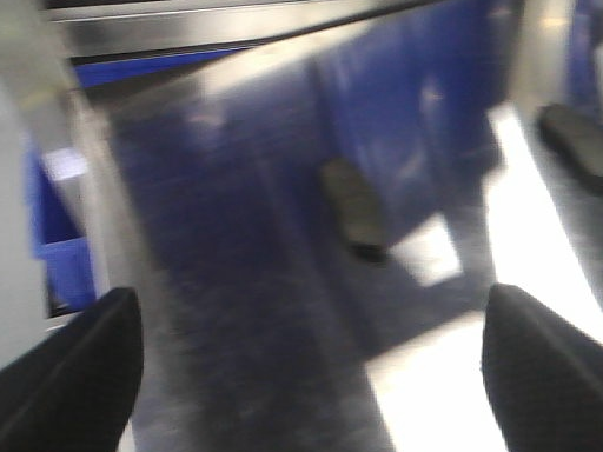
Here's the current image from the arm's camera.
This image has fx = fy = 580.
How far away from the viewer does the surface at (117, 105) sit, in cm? 57.3 centimetres
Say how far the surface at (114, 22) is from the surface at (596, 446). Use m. 0.592 metres
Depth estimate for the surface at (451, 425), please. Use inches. 13.4 inches
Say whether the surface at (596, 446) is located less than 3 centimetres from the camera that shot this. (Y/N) N
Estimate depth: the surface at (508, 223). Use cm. 44.3 centimetres
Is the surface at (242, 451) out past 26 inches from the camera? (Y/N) N
